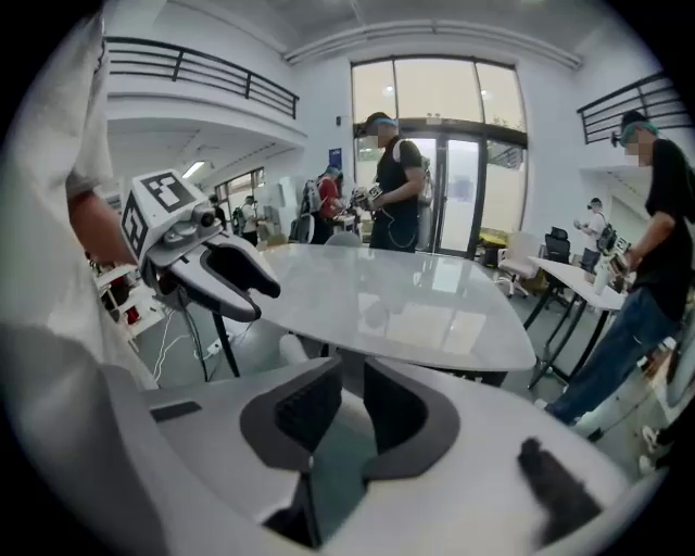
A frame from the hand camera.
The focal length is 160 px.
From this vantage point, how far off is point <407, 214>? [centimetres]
108.0 centimetres.
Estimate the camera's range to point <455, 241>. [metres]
3.052 metres.
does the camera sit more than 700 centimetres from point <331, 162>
No.
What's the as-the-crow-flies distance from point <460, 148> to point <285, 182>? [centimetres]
375.9 centimetres.
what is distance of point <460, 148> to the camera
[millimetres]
2295 millimetres.
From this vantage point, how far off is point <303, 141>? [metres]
2.969 metres.
